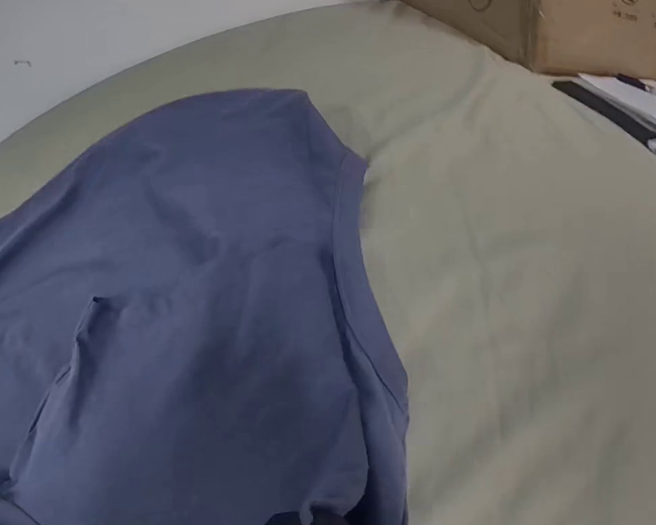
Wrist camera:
The camera sees the surface at <101, 299> at a depth of 24.1cm.
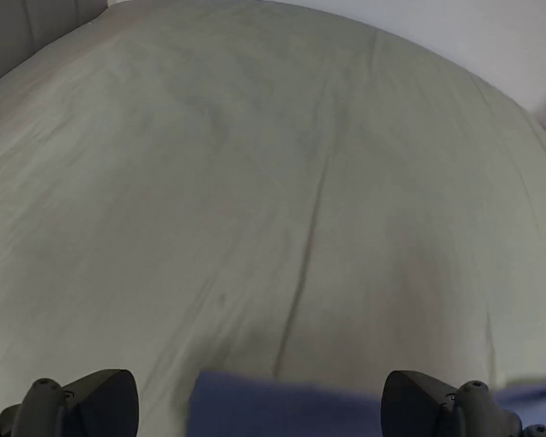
The camera sees the surface at <39, 354> at a depth of 9.6cm.
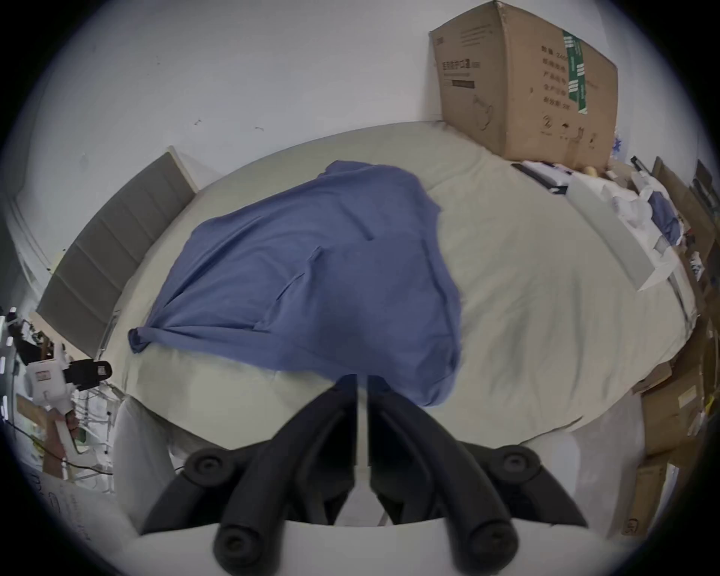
The camera sees the surface at <449, 411> at a depth of 16.1cm.
